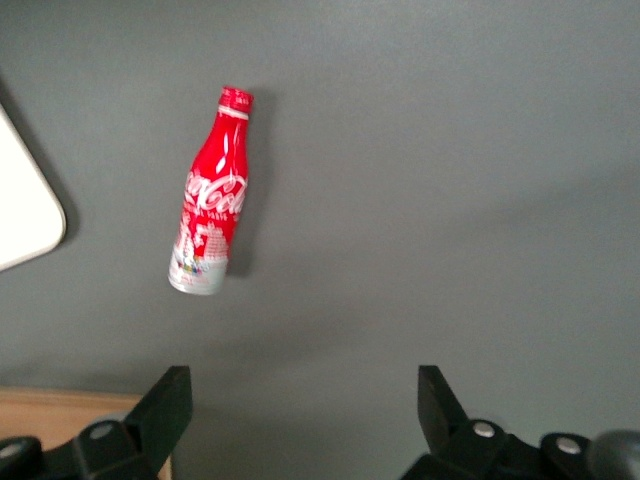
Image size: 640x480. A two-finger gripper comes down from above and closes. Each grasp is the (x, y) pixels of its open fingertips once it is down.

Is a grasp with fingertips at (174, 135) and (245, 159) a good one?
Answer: No

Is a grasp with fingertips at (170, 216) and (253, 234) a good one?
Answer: Yes

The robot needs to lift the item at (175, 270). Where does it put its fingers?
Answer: [[180, 181], [256, 203]]

